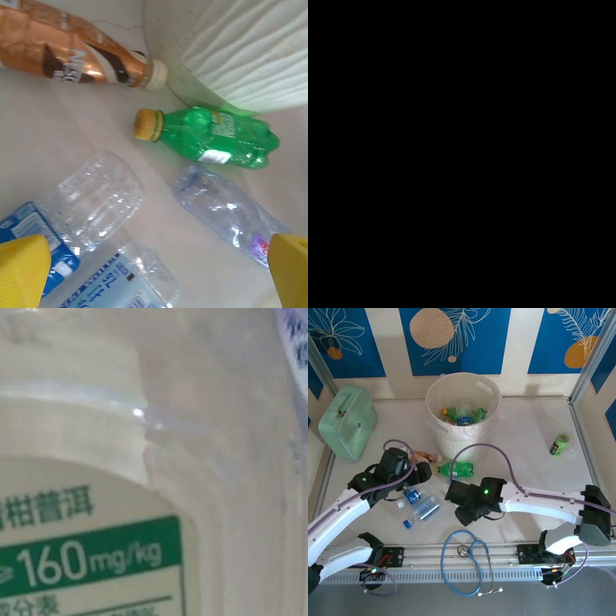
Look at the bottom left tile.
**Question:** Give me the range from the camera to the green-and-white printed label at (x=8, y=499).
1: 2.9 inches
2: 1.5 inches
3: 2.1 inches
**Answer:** 3: 2.1 inches

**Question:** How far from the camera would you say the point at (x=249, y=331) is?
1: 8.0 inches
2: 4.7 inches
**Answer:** 1: 8.0 inches

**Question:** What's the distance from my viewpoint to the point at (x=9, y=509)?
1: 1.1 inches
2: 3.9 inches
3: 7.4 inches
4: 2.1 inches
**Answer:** 4: 2.1 inches

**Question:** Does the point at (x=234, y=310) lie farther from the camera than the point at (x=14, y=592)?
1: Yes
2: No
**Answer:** 1: Yes

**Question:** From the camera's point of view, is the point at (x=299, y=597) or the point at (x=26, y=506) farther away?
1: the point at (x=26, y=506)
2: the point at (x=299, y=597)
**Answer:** 2: the point at (x=299, y=597)

